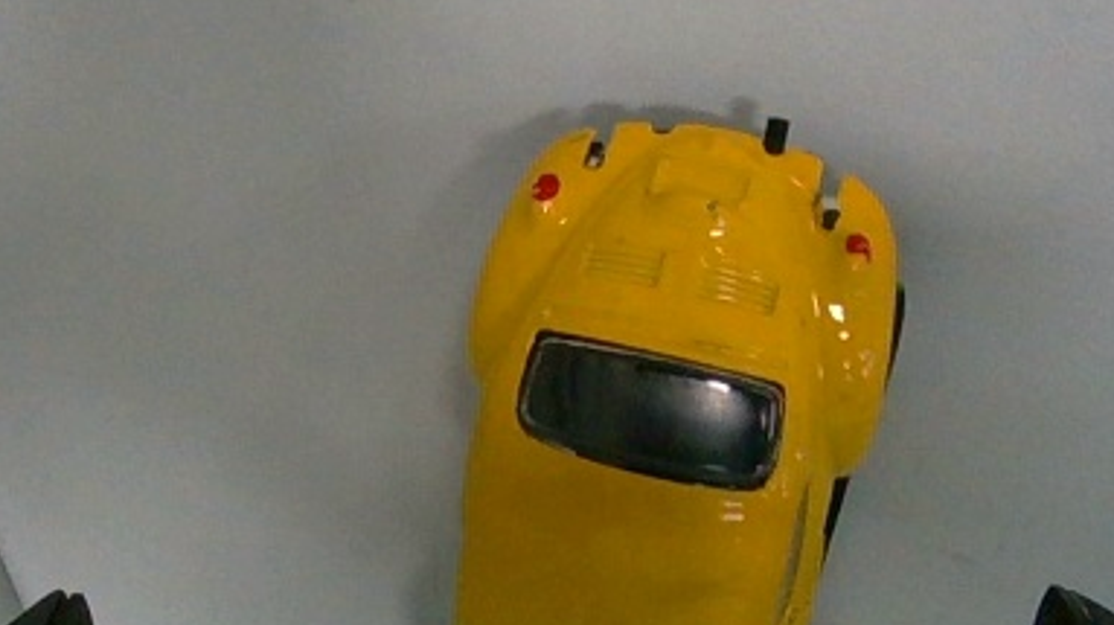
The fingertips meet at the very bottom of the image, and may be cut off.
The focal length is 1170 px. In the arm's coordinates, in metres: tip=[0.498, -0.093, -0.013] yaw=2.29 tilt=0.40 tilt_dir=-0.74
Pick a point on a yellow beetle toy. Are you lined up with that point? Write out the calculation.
Yellow beetle toy: pixel (673, 486)
Spot straight below the gripper: (606, 466)
Gap right in the image ≈ 0.006 m
Gap up in the image ≈ 0.000 m
Image right, in the arm's axes = (cos(yaw), sin(yaw)) = (cos(2.29), sin(2.29)) = (-0.659, 0.752)
Image up, in the arm's axes = (-sin(yaw), cos(yaw)) = (-0.752, -0.659)
Move = gap right · image right + gap up · image up = 0.006 · (-0.659, 0.752) + 0.000 · (-0.752, -0.659) = (-0.004, 0.005) m
Target = tip + move = (0.498, -0.093) + (-0.004, 0.005) = (0.494, -0.088) m
Length of the move = √((-0.004)² + 0.005²) = 0.006 m
Lined up (within 0.02 m)? 0.006 < 0.02, so yes
